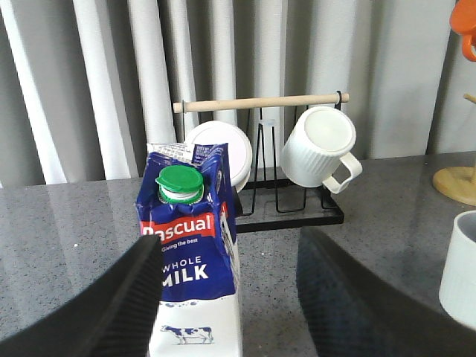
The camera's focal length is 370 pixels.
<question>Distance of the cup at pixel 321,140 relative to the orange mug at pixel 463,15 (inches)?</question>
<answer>approx. 10.1 inches</answer>
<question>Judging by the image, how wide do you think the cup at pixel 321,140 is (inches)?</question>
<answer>approx. 3.8 inches</answer>
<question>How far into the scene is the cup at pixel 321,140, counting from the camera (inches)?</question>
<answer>approx. 17.7 inches</answer>
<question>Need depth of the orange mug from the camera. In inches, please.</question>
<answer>approx. 19.0 inches</answer>
